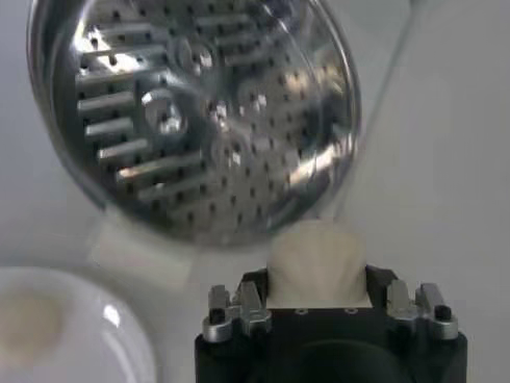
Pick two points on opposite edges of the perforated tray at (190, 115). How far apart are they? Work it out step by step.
Physical span ≈ 28.7 cm
Edge pixels: (45, 123), (360, 123)
Apparent span = 360 − 45 = 315 px
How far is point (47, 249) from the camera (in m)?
0.41
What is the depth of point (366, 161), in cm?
64.2
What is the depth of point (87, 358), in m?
0.41
